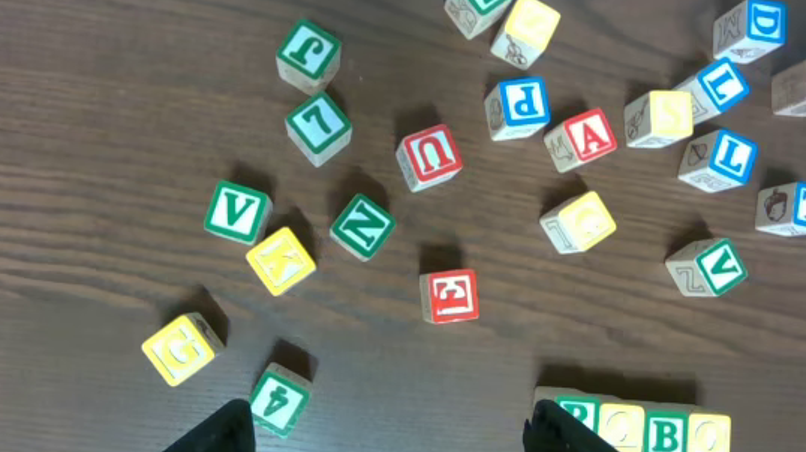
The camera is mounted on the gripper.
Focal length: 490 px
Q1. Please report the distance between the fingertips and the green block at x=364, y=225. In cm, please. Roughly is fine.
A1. 20 centimetres

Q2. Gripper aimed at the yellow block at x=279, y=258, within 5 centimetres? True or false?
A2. false

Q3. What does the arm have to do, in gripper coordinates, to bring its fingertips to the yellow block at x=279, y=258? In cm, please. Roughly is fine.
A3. left: 6 centimetres, down: 5 centimetres, forward: 18 centimetres

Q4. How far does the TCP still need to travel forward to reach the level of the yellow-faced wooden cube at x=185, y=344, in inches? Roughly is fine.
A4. 6 inches

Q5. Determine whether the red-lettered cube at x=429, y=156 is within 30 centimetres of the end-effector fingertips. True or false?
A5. true

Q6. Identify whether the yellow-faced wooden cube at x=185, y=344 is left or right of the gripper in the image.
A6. left

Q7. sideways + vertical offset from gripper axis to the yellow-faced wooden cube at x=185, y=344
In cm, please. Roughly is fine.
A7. left: 11 centimetres, down: 9 centimetres

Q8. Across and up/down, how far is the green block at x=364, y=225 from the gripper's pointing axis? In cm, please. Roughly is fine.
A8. left: 1 centimetre, down: 4 centimetres

